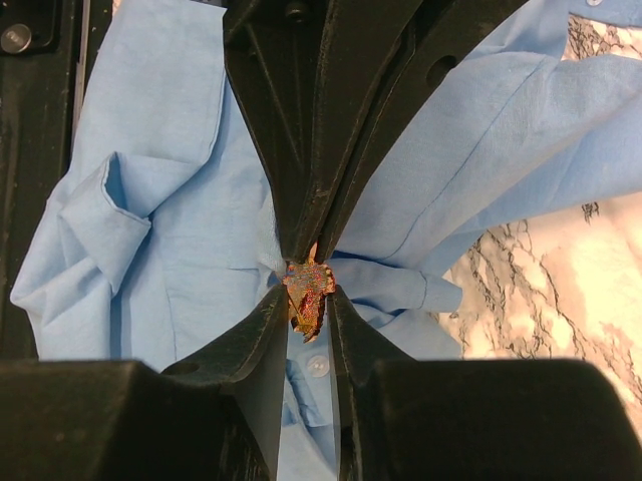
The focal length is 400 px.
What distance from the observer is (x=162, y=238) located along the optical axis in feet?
0.97

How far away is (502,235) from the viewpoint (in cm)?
28.4

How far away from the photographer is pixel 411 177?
176mm

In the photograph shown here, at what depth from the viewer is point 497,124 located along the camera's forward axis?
17.3 cm

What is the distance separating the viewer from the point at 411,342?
210 millimetres

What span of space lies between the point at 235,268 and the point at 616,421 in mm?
269

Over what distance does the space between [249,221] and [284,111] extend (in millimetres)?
176

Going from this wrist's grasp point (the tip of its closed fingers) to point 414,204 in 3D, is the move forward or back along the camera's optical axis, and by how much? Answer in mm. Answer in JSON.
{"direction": "forward", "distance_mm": 31}

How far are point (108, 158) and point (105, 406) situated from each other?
0.28m

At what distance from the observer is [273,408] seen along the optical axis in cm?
11.4

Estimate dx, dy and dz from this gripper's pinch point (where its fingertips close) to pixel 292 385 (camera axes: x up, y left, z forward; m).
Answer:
(-0.055, 0.010, 0.058)

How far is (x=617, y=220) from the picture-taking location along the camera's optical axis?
277 millimetres

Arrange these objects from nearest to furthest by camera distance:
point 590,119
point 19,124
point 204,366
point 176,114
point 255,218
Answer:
point 204,366 < point 590,119 < point 255,218 < point 176,114 < point 19,124

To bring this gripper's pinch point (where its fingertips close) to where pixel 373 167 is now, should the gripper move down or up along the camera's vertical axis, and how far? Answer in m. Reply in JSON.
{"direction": "up", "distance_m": 0.043}

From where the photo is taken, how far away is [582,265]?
0.900ft

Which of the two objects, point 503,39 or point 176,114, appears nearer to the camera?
point 503,39

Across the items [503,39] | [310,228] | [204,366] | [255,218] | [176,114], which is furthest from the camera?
[176,114]

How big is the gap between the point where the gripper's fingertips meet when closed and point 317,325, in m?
0.01

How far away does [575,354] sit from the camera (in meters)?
0.26

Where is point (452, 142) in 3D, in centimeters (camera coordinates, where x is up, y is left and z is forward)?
(4.4, -5.7, 17.5)

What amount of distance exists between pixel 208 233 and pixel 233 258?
2.8 centimetres

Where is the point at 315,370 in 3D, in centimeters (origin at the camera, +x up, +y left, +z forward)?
(-6.3, 0.4, 19.4)

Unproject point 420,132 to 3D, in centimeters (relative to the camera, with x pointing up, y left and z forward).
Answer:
(4.8, -4.3, 17.3)

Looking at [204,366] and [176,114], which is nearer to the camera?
[204,366]

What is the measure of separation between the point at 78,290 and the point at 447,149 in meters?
0.26

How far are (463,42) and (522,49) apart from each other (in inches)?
5.97

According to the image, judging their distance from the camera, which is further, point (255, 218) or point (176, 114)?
point (176, 114)
